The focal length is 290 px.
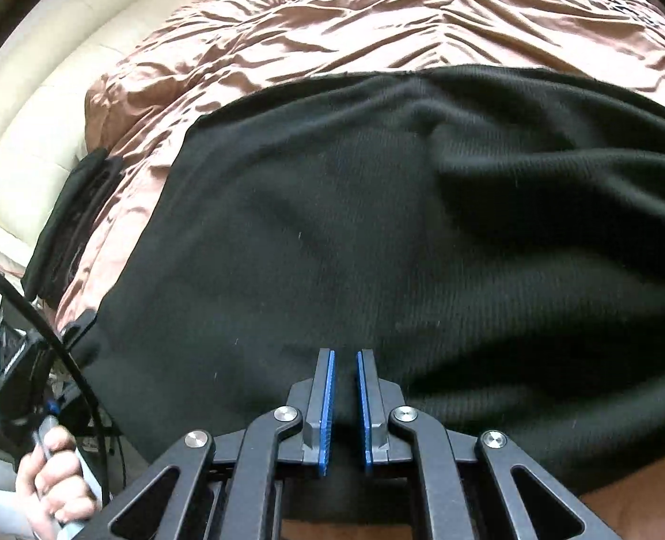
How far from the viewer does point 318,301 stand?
0.16 m

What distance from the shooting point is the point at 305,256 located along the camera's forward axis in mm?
170

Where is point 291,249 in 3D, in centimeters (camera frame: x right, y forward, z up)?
(-2.4, 17.6, 1.2)

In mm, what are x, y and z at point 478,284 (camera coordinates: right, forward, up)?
(68, 127, -6)

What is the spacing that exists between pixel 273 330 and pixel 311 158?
0.388 feet

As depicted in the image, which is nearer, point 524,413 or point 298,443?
point 298,443

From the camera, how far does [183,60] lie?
0.49 meters

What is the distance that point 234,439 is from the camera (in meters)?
0.07

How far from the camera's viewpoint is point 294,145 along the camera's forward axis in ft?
0.68

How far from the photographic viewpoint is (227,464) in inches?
2.41

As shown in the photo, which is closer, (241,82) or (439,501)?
(439,501)

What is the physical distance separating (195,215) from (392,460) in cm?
22.5

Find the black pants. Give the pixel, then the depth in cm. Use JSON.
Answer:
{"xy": [397, 229], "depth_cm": 15.6}

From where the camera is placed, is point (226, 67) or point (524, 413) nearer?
point (524, 413)

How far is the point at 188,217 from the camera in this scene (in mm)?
227

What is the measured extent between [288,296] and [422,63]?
0.24 meters

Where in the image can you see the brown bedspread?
[397,21]

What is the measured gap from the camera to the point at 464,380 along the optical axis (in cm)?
11.6
